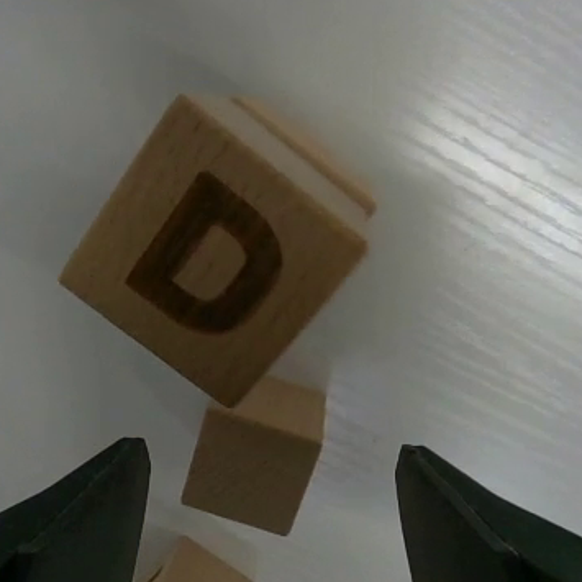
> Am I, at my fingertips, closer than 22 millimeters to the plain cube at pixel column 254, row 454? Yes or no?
yes
